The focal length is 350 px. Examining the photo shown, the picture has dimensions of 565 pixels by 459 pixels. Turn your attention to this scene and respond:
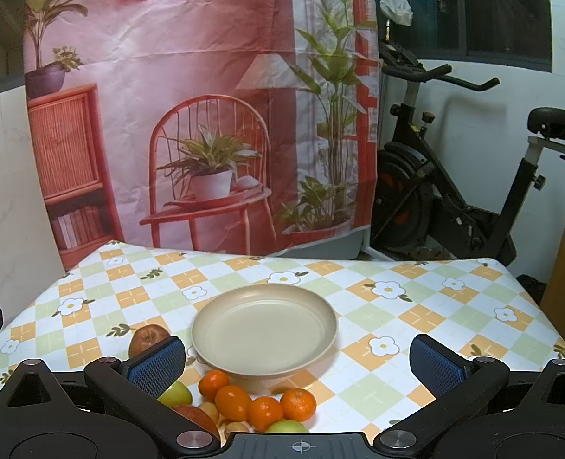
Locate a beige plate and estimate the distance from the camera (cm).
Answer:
(265,332), 46.2 cm

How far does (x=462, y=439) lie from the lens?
0.049 meters

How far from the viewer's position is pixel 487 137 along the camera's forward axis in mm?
1281

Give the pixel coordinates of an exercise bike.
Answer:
(472, 223)

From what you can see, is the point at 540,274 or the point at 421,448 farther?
the point at 540,274

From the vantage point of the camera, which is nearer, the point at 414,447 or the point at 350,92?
the point at 414,447

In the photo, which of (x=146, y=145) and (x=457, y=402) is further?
(x=146, y=145)

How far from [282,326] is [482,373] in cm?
41.0

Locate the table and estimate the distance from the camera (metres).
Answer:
(429, 304), 0.499 metres

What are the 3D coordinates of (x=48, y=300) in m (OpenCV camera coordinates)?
(-0.455, 0.125, 0.547)

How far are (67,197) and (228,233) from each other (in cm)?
55.7

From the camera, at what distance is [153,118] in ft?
3.035

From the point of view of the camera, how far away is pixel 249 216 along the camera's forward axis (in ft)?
3.958

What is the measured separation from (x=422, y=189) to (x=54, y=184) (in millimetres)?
1327

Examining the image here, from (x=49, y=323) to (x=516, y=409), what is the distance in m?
0.633

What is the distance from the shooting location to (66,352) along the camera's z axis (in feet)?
1.380

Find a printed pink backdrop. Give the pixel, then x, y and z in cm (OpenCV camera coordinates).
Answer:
(202, 95), at (-24.4, -40.9, 97.9)

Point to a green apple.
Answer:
(175, 394)

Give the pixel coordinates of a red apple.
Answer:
[149, 337]

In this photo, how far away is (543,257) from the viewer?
3.771 ft

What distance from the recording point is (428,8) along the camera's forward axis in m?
1.494

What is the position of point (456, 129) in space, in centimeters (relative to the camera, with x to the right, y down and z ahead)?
(79.7, -47.9, 141.3)

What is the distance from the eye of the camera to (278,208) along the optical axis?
1.261 m
